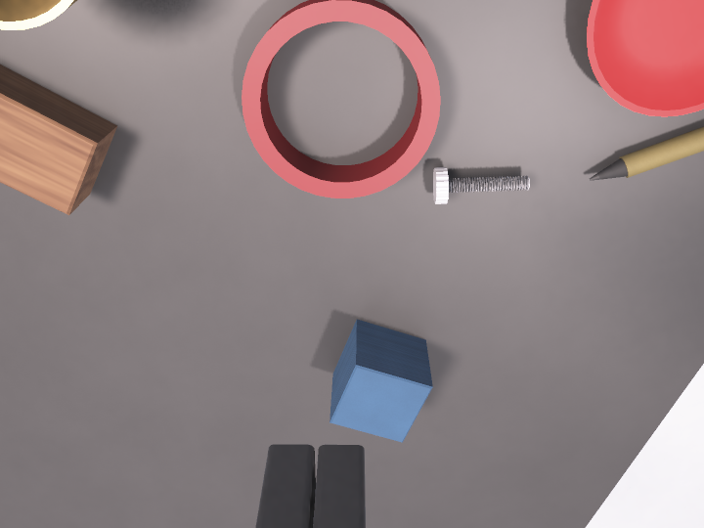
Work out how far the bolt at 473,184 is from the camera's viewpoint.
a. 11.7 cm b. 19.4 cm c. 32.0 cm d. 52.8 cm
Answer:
c. 32.0 cm
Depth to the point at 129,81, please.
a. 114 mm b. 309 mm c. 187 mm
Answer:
b. 309 mm
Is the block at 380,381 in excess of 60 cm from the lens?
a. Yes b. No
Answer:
b. No
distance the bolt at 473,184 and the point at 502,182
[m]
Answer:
0.015 m
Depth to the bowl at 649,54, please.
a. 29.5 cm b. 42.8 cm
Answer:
a. 29.5 cm
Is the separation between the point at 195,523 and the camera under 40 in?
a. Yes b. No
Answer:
a. Yes
